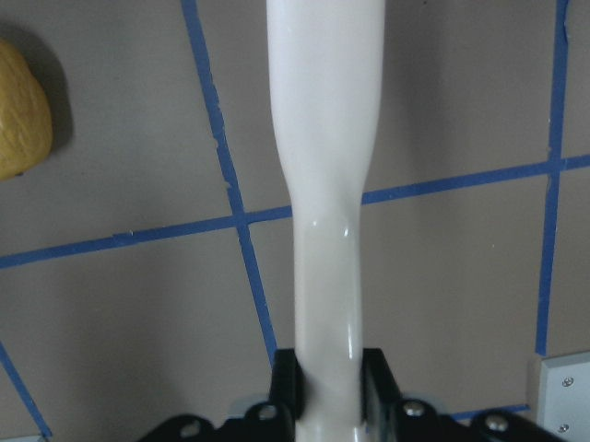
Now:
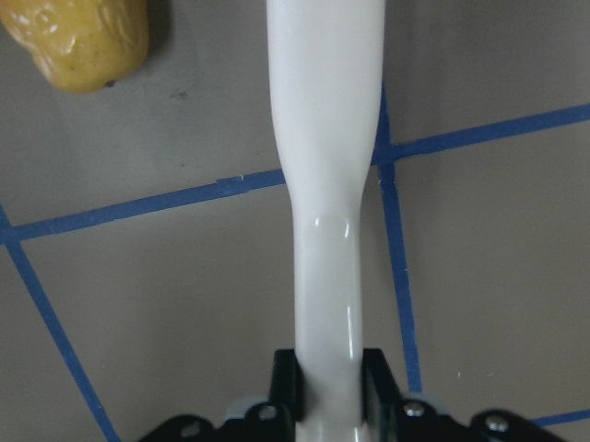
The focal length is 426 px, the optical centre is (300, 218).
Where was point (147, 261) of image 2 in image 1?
[62, 293]
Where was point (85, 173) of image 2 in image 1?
[11, 227]
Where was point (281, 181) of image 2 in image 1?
[161, 237]
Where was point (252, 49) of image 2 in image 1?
[132, 144]
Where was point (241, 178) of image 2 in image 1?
[130, 233]
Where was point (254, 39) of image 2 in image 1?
[133, 137]
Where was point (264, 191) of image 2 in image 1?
[148, 244]
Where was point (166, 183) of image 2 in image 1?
[73, 236]
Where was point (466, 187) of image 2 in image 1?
hidden
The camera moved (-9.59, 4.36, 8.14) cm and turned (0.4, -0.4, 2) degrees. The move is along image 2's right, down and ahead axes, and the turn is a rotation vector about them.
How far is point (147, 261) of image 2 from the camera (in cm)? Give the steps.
Same point in image 1: (62, 293)
Lens distortion: small
Without the rotation = (62, 293) rotated by (-0.4, 0.4, -2) degrees = (68, 304)
Parallax in x = 68 - 147 = -79 px
Pixels from centre = 68 - 300 = -232 px
Depth = (focal length * move right - pixels from centre * move ahead) / parallax = (426 * (-9.59) - (-232) * 8.14) / (-79) = (-4085.34 - (-1888.48)) / (-79) = -2196.86 / (-79) = 27.8 cm
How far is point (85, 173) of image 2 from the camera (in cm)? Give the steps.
Same point in image 1: (11, 227)
Lens distortion: small
Without the rotation = (11, 227) rotated by (-0.4, 0.4, -2) degrees = (16, 240)
Parallax in x = 16 - 85 = -69 px
Pixels from centre = 16 - 300 = -284 px
Depth = (focal length * move right - pixels from centre * move ahead) / parallax = (426 * (-9.59) - (-284) * 8.14) / (-69) = (-4085.34 - (-2311.76)) / (-69) = -1773.58 / (-69) = 25.7 cm
